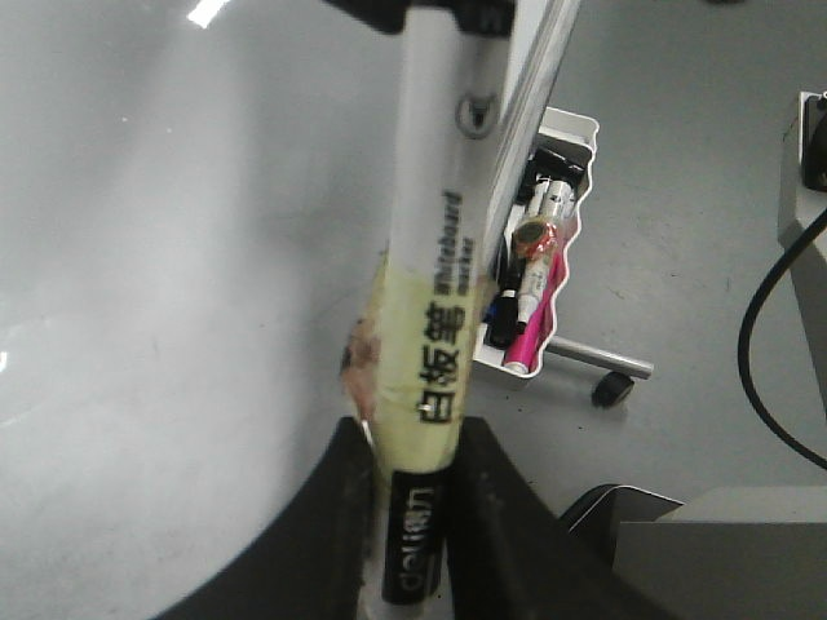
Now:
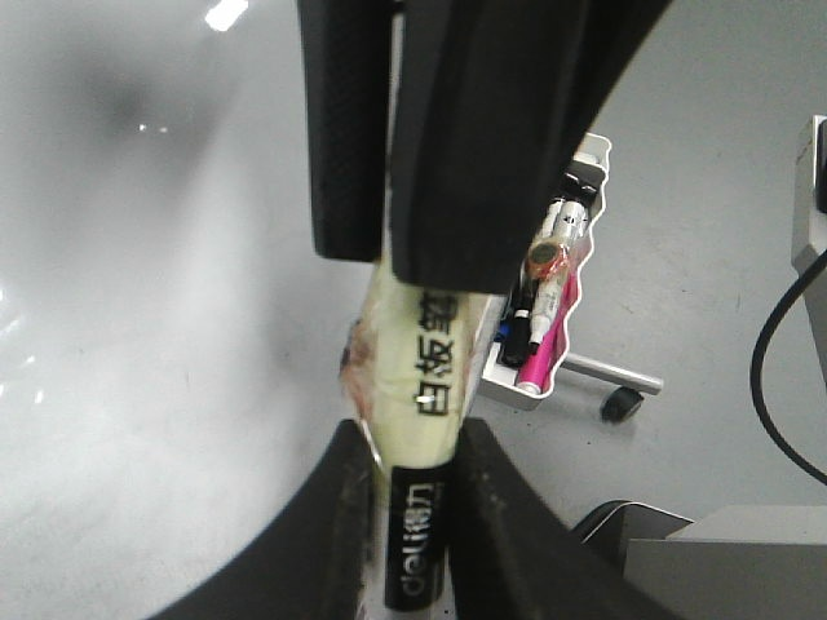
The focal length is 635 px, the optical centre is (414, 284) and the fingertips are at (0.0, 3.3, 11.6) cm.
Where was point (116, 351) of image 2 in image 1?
[80, 318]
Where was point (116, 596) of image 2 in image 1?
[84, 569]
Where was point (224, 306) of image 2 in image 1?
[194, 273]
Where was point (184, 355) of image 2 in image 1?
[151, 323]
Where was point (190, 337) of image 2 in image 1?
[158, 305]
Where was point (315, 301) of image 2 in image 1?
[295, 271]
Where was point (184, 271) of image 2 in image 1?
[151, 237]
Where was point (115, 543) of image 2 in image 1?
[82, 515]
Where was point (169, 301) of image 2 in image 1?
[136, 267]
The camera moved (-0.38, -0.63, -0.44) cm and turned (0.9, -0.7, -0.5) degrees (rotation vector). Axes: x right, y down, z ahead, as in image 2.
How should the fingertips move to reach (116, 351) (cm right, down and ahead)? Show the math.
Match in image 1: (80, 318)
Lens distortion: small
With the camera's turn undone = (80, 318) rotated by (-0.9, 0.7, 0.5) degrees = (89, 325)
Shift in x = 89 − 116 = -27 px
Pixels from centre = 89 − 414 = -325 px
Depth = (focal length × move right − pixels from centre × move ahead) / shift = (635 × (-0.38) − (-325) × (-0.44)) / (-27) = (-241.3 − 143) / (-27) = -384.3 / (-27) = 14.2 cm
Right of the camera = (x − centre x) × depth / focal length = (116 − 414) × 14.2 / 635 = -6.7 cm
Down from the camera = (y − centre y) × depth / focal length = (351 − 284) × 14.2 / 635 = 1.5 cm
Offset = (right, down, depth) − fingertips = (-6.7, 1.5, 14.2) − (0.0, 3.3, 11.6) = (-6.7, -1.8, 2.6) cm
Between the fingers? no
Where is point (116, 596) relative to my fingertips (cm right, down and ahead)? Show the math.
Match in image 1: (84, 569)
Lens distortion: small
With the camera's turn undone = (84, 569) rotated by (-0.9, 0.7, 0.5) degrees = (89, 576)
Shift in x = 89 − 116 = -27 px
Pixels from centre = 89 − 414 = -325 px
Depth = (focal length × move right − pixels from centre × move ahead) / shift = (635 × (-0.38) − (-325) × (-0.44)) / (-27) = (-241.3 − 143) / (-27) = -384.3 / (-27) = 14.2 cm
Right of the camera = (x − centre x) × depth / focal length = (116 − 414) × 14.2 / 635 = -6.7 cm
Down from the camera = (y − centre y) × depth / focal length = (596 − 284) × 14.2 / 635 = 7.0 cm
Offset = (right, down, depth) − fingertips = (-6.7, 7.0, 14.2) − (0.0, 3.3, 11.6) = (-6.7, 3.7, 2.6) cm
Between the fingers? no
